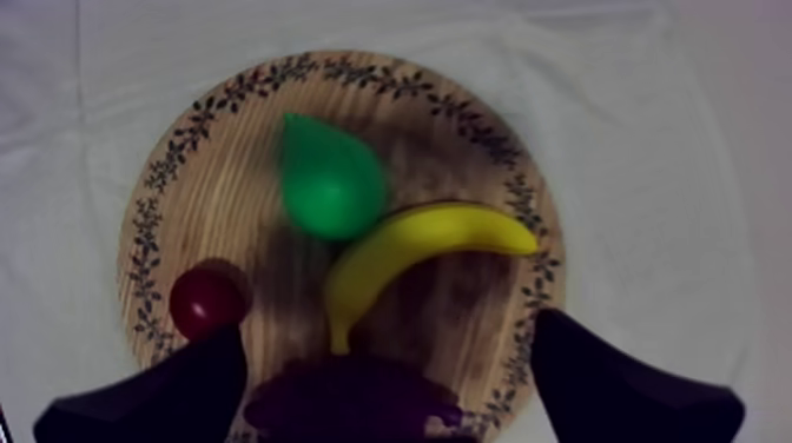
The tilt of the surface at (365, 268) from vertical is 80 deg.
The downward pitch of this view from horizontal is 82 deg.
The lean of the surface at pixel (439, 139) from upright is 85 deg.
